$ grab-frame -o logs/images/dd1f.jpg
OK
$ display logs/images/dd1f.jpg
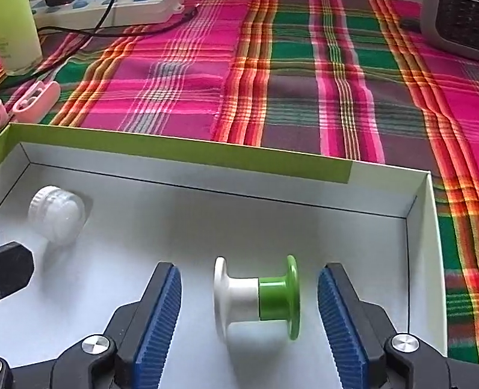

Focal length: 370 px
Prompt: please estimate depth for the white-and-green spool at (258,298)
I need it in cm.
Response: Around 13.2 cm

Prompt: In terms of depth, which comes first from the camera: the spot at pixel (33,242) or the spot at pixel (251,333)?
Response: The spot at pixel (251,333)

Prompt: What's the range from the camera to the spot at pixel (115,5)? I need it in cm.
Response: Around 35.1 cm

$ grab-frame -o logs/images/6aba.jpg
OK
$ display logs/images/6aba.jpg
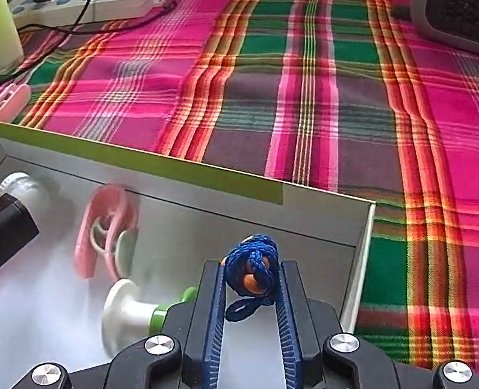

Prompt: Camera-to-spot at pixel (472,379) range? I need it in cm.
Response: Around 6.2 cm

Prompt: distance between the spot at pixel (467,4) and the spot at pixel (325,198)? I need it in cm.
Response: Around 23.4 cm

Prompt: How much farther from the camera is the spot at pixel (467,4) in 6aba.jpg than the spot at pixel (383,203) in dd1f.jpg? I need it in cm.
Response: 5.6 cm

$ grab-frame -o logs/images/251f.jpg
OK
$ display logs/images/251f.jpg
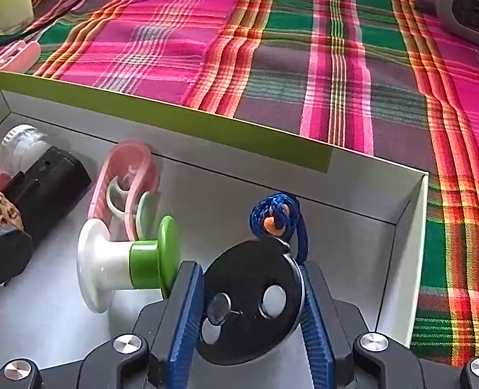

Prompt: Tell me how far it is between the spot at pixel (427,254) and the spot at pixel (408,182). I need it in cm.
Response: Around 3.8 cm

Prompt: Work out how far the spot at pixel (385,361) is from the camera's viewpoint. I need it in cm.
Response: Around 7.2 cm

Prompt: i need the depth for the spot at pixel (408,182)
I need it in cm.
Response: Around 13.0 cm

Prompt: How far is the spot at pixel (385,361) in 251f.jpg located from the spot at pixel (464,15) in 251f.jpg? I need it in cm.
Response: Around 30.1 cm

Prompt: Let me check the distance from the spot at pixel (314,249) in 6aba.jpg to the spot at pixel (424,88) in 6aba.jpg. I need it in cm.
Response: Around 16.0 cm

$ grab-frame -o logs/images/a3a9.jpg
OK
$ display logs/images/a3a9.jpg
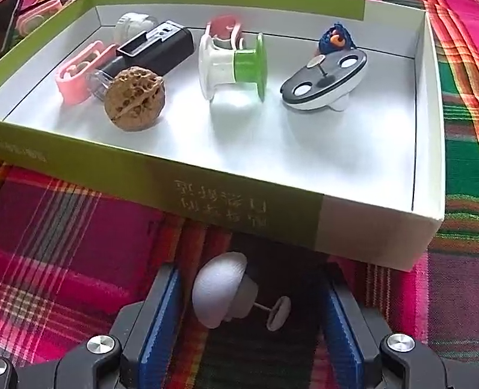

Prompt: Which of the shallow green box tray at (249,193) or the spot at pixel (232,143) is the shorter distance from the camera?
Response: The shallow green box tray at (249,193)

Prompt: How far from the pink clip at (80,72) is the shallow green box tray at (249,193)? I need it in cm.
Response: Around 13.9 cm

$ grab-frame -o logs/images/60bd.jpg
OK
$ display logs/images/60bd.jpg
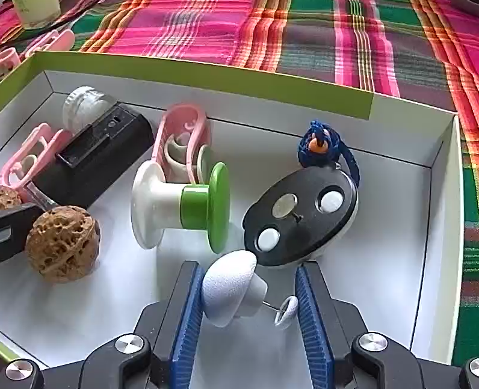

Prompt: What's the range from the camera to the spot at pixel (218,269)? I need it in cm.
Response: Around 11.1 cm

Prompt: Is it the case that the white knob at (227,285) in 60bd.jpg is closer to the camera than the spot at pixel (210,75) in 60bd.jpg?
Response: Yes

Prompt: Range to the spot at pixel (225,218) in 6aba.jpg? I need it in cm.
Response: Around 17.9 cm

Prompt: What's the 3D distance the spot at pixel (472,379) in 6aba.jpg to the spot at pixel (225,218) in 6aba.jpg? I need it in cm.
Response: Around 13.4 cm

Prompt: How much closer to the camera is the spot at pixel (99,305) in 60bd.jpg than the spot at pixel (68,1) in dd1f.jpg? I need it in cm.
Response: 23.9 cm

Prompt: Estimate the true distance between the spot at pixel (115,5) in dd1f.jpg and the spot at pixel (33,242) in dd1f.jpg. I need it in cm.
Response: Around 28.8 cm

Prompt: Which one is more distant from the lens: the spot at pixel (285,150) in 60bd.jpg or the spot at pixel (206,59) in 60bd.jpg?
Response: The spot at pixel (206,59) in 60bd.jpg

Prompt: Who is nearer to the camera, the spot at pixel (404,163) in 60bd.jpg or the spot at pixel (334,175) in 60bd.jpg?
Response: The spot at pixel (334,175) in 60bd.jpg

